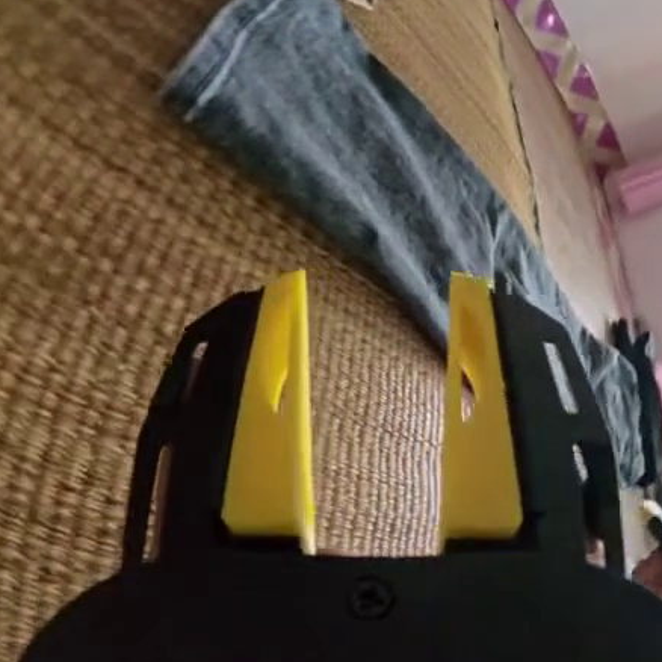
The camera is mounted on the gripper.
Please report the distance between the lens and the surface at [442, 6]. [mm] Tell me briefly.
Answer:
From the lens, the surface at [442, 6] is about 694mm away.
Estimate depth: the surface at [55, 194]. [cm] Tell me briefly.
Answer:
The surface at [55, 194] appears at a camera distance of 18.3cm.
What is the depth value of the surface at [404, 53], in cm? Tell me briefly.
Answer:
The surface at [404, 53] has a depth from the camera of 48.7cm.
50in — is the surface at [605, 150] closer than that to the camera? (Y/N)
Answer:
N
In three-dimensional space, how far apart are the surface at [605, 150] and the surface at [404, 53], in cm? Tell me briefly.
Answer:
A string stretched from the surface at [605, 150] to the surface at [404, 53] would measure 282.2cm.
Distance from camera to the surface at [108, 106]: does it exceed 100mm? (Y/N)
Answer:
Y
